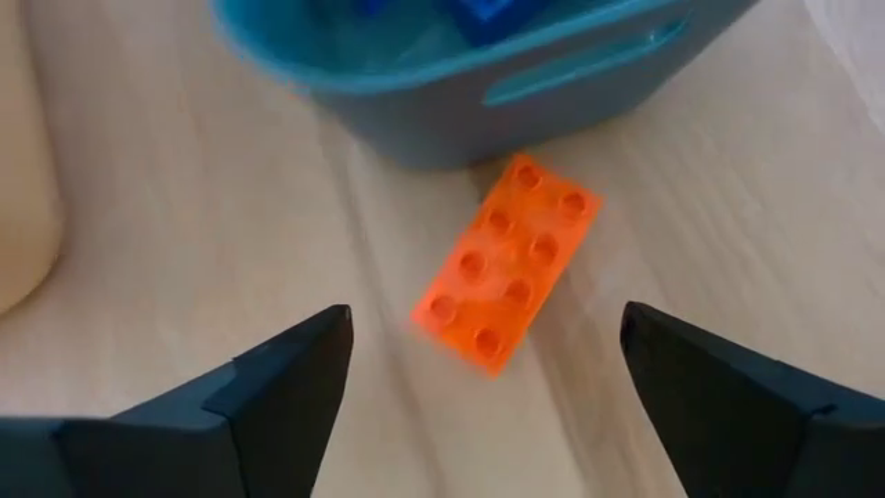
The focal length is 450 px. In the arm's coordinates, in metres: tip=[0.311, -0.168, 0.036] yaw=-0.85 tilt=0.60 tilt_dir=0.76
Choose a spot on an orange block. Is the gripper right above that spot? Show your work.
Orange block: pixel (480, 303)
Where the gripper would land: (483, 338)
Offset right in the image ≈ 0.000 m
Offset up in the image ≈ 0.011 m
Image right, in the arm's axes = (cos(yaw), sin(yaw)) = (cos(-0.85), sin(-0.85)) = (0.660, -0.751)
Image up, in the arm's axes = (-sin(yaw), cos(yaw)) = (0.751, 0.660)
Move = offset right × image right + offset up × image up = 0.000 × (0.660, -0.751) + 0.011 × (0.751, 0.660) = (0.008, 0.007) m
Goal = tip + move = (0.311, -0.168) + (0.008, 0.007) = (0.319, -0.161) m
Distance to move = √(0.008² + 0.007²) = 0.011 m
Lined up (within 0.02 m)? 0.011 < 0.02, so yes
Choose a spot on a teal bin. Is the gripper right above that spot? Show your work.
Teal bin: pixel (450, 103)
Where the gripper would land: (483, 338)
Offset right in the image ≈ -0.009 m
Offset up in the image ≈ 0.048 m
Image right, in the arm's axes = (cos(yaw), sin(yaw)) = (cos(-0.85), sin(-0.85)) = (0.660, -0.751)
Image up, in the arm's axes = (-sin(yaw), cos(yaw)) = (0.751, 0.660)
Move = offset right × image right + offset up × image up = -0.009 × (0.660, -0.751) + 0.048 × (0.751, 0.660) = (0.030, 0.038) m
Goal = tip + move = (0.311, -0.168) + (0.030, 0.038) = (0.341, -0.130) m
Distance to move = √(0.030² + 0.038²) = 0.048 m
Lined up (within 0.02 m)? 0.048 ≥ 0.02, so no
